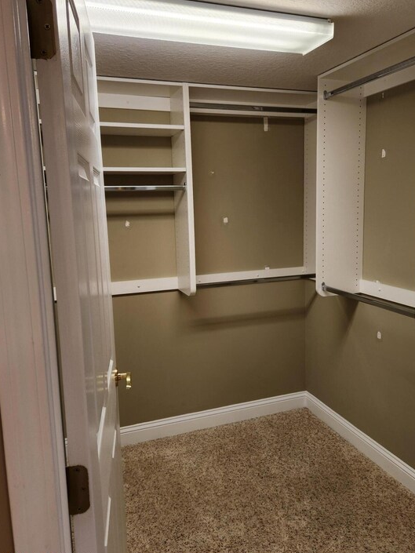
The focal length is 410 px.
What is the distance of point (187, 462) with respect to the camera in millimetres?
2653

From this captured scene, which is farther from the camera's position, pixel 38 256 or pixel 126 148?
pixel 126 148

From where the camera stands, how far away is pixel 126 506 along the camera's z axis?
2307mm

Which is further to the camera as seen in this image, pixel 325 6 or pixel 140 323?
pixel 140 323

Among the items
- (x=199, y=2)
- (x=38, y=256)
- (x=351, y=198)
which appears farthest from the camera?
(x=351, y=198)

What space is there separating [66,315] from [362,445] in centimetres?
254

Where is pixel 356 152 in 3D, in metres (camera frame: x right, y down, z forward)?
(0.91, -0.76, 2.43)

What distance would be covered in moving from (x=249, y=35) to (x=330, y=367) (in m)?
2.24

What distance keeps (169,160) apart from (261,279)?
106 centimetres

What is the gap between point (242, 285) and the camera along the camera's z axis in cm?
301

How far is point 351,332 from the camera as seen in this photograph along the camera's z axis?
270cm

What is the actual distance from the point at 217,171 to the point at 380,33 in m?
1.33

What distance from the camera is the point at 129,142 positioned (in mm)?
2595

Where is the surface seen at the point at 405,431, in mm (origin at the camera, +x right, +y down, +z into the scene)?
(1131, 886, 2329)

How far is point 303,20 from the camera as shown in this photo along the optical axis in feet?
5.01

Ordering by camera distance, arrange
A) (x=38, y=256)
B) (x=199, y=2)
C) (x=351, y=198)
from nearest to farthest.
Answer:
(x=38, y=256)
(x=199, y=2)
(x=351, y=198)

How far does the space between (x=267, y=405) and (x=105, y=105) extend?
243cm

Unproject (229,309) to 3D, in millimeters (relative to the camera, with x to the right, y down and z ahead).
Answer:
(163, 240, 3002)

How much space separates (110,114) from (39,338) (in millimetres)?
2208

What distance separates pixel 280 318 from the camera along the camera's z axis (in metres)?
3.15

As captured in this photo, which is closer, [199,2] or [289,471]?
[199,2]

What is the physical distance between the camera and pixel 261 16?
4.90 ft

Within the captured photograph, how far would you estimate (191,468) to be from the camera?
102 inches
